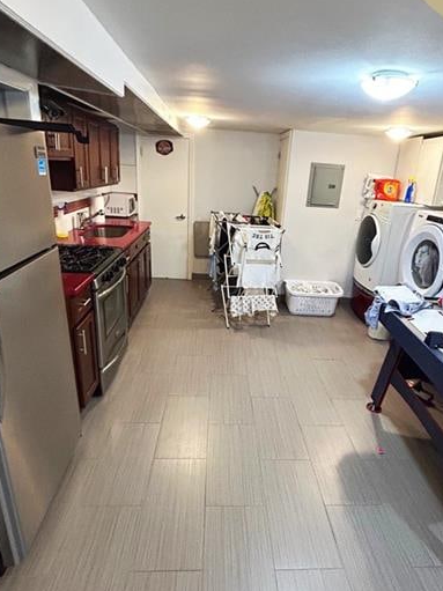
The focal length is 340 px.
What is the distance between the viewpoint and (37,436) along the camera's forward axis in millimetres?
1614

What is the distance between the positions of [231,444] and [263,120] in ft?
11.2

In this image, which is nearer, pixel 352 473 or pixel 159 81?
pixel 352 473

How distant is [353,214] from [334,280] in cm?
94

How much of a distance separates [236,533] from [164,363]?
1.66 meters

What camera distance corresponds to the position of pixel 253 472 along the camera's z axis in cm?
203

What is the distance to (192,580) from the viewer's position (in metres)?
1.50

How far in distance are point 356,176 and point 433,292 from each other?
2096 millimetres

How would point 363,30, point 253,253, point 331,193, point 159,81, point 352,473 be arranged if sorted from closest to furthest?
point 363,30, point 352,473, point 159,81, point 253,253, point 331,193

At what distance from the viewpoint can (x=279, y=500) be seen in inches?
73.3

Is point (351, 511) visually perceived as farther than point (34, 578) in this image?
Yes

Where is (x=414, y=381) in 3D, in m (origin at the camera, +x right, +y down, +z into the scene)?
(1.65, 0.73, 2.83)

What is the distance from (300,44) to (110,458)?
2433mm

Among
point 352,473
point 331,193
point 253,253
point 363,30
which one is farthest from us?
point 331,193

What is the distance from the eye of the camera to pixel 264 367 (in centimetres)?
315

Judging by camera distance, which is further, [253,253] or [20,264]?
[253,253]

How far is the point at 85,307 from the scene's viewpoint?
237 cm

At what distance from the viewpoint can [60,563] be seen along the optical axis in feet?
5.16

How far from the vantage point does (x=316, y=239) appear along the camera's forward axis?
463 cm

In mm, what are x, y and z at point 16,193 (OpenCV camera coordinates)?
(-821, -412, 1446)

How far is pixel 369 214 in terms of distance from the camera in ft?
13.8

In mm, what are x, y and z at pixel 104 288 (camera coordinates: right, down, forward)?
(-863, -53, 2646)

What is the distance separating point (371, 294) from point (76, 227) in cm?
341
